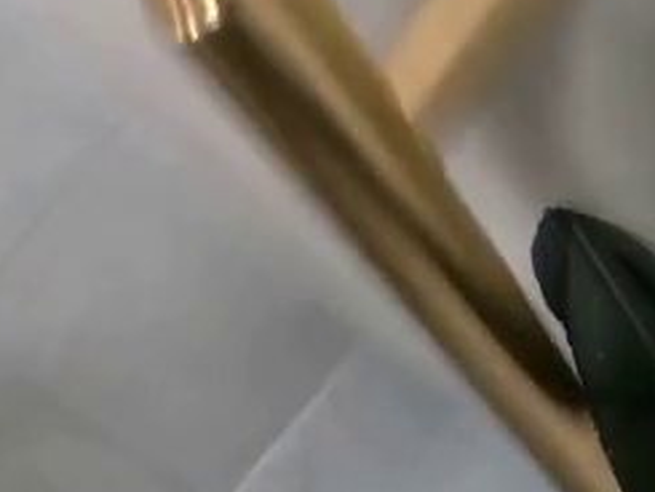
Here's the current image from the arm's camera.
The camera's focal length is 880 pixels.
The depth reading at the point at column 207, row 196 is 684 millimetres.
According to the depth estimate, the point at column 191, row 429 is 791 millimetres from the camera.
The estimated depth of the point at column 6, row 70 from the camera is 549 millimetres.
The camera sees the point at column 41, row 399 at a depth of 683 millimetres.
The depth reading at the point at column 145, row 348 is 720 millimetres.
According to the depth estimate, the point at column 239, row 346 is 778 millimetres from the camera.
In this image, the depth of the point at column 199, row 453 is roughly 810 millimetres.
